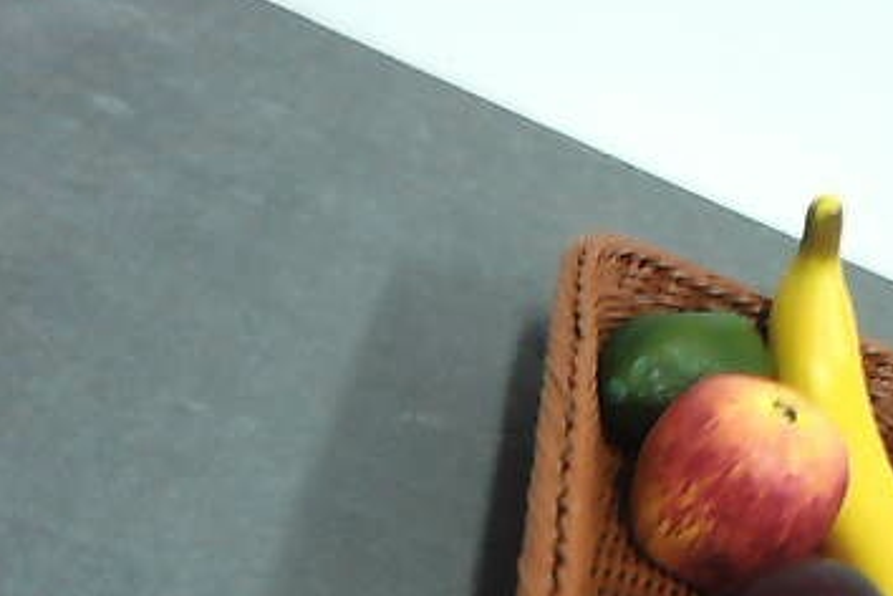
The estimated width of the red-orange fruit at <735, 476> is 67 mm.
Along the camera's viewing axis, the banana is 426 mm out.
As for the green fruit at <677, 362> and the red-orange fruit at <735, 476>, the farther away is the green fruit.
